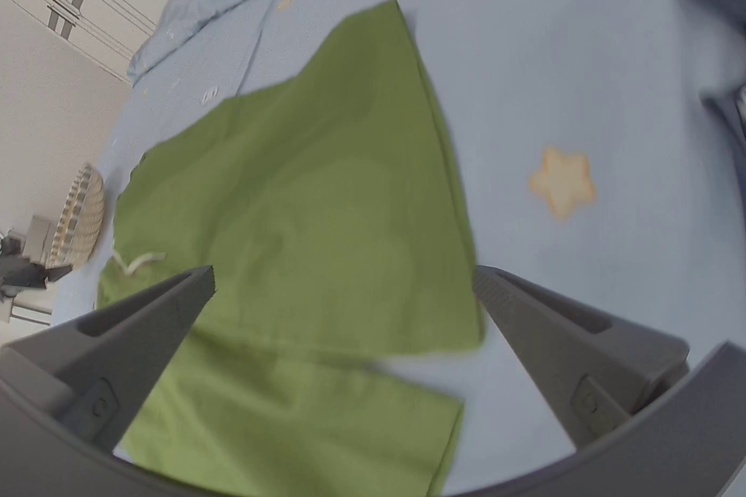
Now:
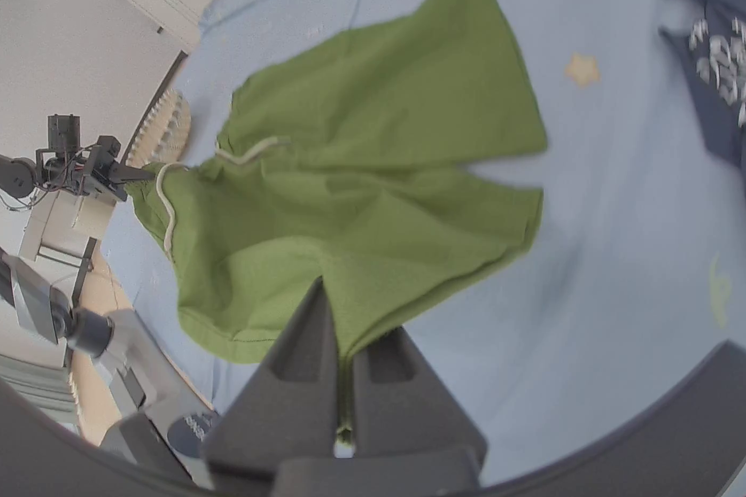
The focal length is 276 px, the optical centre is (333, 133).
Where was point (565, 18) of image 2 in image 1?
[527, 73]
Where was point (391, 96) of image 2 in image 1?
[262, 218]
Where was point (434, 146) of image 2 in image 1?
[303, 321]
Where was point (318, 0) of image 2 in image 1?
[221, 50]
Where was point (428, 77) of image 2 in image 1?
[308, 190]
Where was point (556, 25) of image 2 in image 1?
[512, 88]
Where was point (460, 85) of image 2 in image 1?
[350, 212]
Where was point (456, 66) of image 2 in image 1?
[347, 174]
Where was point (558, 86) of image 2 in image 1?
[514, 220]
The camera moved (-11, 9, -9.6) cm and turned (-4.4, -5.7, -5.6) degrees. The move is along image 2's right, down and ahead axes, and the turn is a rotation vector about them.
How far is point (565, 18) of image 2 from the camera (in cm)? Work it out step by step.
In image 1: (527, 73)
Lens distortion: too large to triangulate
Depth: about 23.5 cm
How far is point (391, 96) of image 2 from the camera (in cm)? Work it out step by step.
In image 1: (262, 218)
Lens distortion: small
Corrected for the turn = (262, 218) rotated by (4.4, 5.7, 5.6) degrees = (285, 188)
Disparity in x = 285 - 391 = -106 px
Pixels from centre = 285 - 333 = -48 px
Depth = (focal length * move right - pixels from centre * move ahead) / disparity = (276 * (-11) - (-48) * (-9.6)) / (-106) = (-3036 - 460.8) / (-106) = -3496.8 / (-106) = 33.0 cm
